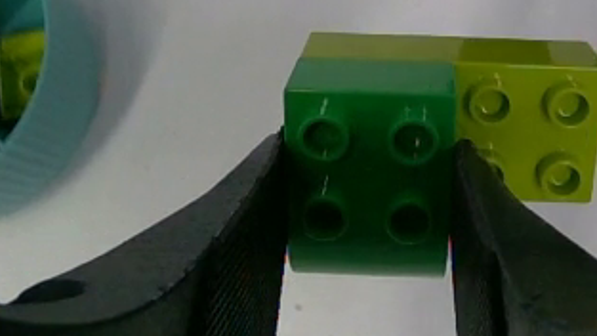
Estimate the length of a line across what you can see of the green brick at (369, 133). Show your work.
Actual size: about 4.1 cm
Edges: (366, 271), (371, 59)
Size in pixels = sqrt((371 - 366)^2 + (271 - 59)^2) = 212 px
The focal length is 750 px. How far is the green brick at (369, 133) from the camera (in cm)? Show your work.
Distance = focal length * actual size / size in pixels = 750 * 4.1 / 212 = 14.5 cm
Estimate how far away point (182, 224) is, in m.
0.098
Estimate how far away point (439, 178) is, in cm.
13.8
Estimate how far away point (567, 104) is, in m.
0.154
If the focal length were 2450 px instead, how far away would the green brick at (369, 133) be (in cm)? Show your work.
Distance = focal length * actual size / size in pixels = 2450 * 4.1 / 212 = 47.4 cm
